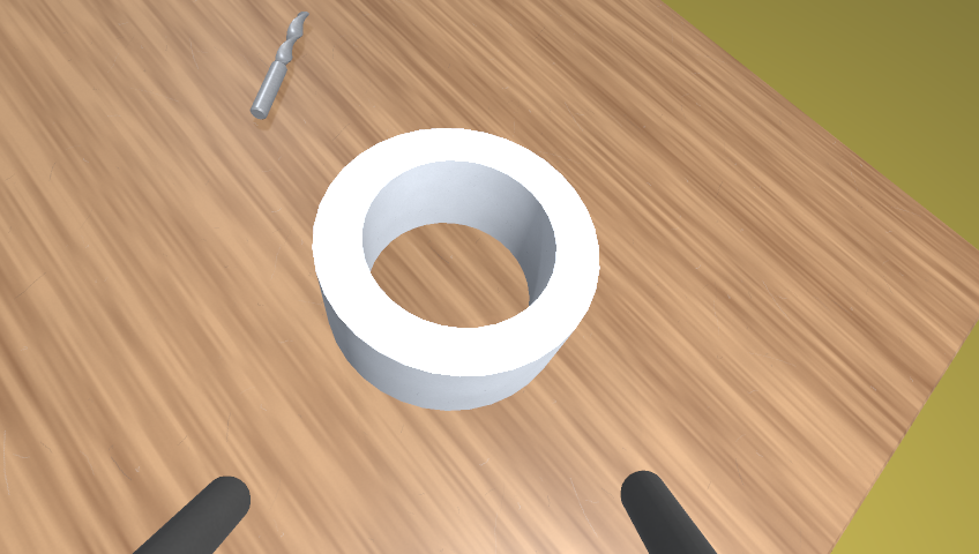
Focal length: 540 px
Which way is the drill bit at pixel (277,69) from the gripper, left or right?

Left for the drill bit at pixel (277,69).

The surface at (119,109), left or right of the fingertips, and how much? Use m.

For the surface at (119,109): 0.170 m to the left.

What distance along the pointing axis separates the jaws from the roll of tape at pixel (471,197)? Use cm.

About 13.7 cm.

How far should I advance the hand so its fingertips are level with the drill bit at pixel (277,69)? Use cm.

18.1 cm ahead.

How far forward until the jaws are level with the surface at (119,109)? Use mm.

About 162 mm.

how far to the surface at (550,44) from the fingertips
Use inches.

I'd put it at 11.9 in.

